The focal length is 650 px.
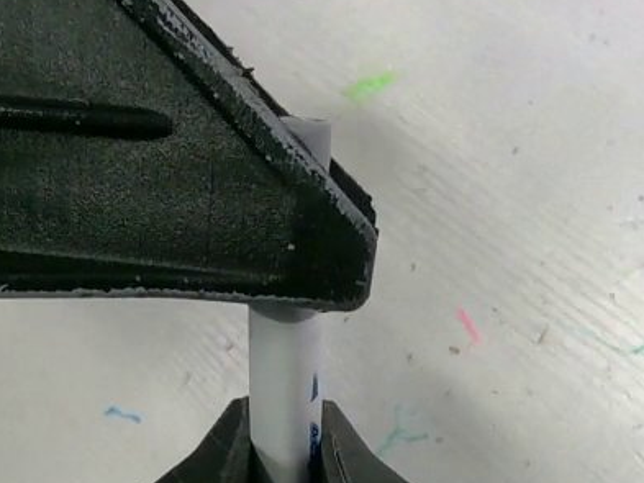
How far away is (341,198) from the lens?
0.298 feet

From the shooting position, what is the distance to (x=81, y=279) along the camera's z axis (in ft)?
0.282

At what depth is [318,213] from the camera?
0.090 m

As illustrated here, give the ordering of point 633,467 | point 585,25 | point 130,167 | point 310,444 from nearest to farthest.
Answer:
point 130,167
point 310,444
point 633,467
point 585,25

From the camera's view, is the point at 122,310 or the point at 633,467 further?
the point at 122,310

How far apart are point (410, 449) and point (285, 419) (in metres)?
0.124

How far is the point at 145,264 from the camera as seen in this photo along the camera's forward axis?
8.9cm

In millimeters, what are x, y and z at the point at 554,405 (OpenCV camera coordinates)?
(79, 56, 217)

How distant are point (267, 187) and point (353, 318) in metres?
0.154

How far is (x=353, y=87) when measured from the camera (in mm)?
254

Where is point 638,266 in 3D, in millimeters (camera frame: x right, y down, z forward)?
(106, 9, 220)

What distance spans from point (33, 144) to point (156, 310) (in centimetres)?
17.8

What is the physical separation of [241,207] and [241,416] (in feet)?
0.177

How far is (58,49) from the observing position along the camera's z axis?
0.274 ft

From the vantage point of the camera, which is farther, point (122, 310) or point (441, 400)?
point (122, 310)

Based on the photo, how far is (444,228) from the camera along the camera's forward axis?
237mm

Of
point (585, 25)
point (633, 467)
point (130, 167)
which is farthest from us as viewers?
point (585, 25)

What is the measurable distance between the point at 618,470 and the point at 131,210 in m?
0.190

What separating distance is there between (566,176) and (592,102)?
0.027 metres

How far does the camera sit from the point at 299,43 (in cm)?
26.3

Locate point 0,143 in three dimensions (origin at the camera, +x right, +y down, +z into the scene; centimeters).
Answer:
(-4.2, -1.3, 8.4)

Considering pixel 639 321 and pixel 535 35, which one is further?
pixel 535 35

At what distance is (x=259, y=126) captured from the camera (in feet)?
0.286
